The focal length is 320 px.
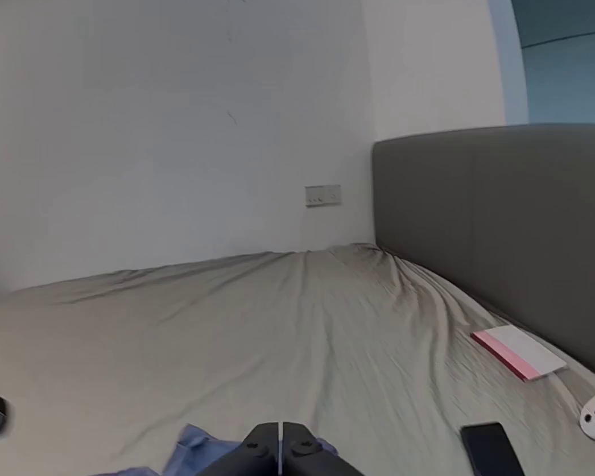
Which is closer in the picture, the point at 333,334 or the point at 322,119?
the point at 333,334

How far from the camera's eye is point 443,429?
0.424 m

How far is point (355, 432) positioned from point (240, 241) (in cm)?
116.7

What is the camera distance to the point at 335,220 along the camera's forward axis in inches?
62.41

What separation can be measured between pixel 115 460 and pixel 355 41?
180.2 cm

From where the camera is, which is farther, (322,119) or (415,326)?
(322,119)

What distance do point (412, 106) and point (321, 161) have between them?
1.638 ft

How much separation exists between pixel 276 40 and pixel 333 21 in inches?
12.10

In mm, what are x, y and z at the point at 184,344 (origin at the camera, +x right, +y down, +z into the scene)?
(-283, 260, 739)

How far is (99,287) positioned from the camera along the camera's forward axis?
1.212 m

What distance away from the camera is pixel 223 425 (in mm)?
466

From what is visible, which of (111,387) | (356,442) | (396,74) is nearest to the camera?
(356,442)

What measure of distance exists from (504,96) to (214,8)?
50.47 inches

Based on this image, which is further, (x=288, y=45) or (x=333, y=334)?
(x=288, y=45)

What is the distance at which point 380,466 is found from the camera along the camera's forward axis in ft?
1.211

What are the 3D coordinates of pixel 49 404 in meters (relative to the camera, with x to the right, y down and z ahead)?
(-0.523, 0.328, 0.480)

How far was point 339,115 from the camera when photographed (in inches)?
58.89

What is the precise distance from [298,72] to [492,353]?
1.374 m

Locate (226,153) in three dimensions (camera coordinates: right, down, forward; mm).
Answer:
(-317, -388, 1424)

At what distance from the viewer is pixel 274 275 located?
3.979ft

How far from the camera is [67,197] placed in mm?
1295

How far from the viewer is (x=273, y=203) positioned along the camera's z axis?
1511 millimetres

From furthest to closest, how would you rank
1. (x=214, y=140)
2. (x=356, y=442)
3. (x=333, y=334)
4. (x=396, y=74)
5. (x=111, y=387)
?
(x=214, y=140) > (x=396, y=74) > (x=333, y=334) > (x=111, y=387) > (x=356, y=442)
